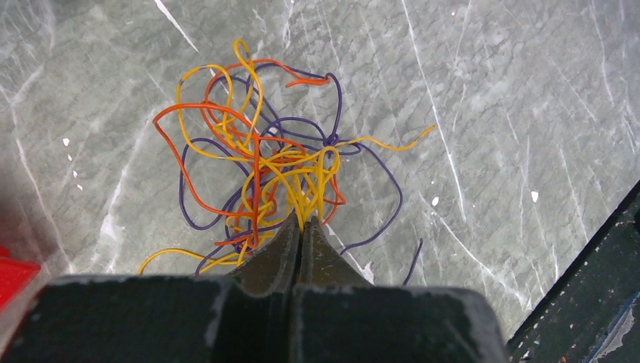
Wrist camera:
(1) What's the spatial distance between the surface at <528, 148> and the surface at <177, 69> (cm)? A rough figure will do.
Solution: About 31 centimeters
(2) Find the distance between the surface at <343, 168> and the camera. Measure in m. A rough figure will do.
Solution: About 0.25 meters
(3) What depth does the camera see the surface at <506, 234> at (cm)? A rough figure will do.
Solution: About 28 centimeters
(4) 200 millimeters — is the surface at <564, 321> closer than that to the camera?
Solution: No
